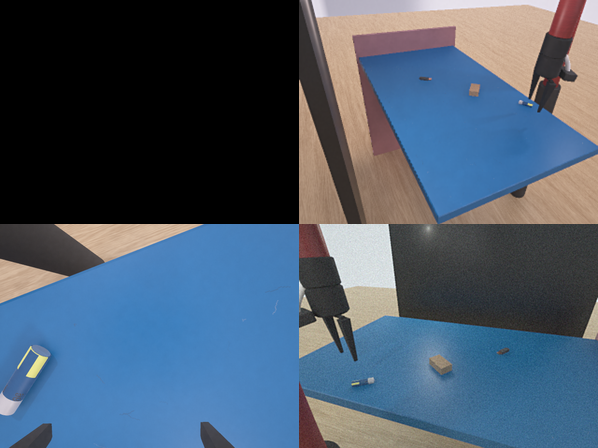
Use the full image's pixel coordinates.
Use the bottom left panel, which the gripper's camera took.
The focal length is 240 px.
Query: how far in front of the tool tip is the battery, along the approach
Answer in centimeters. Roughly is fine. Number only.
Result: 4
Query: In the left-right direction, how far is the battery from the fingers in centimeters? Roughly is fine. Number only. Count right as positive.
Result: -7
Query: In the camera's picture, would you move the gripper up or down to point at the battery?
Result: up
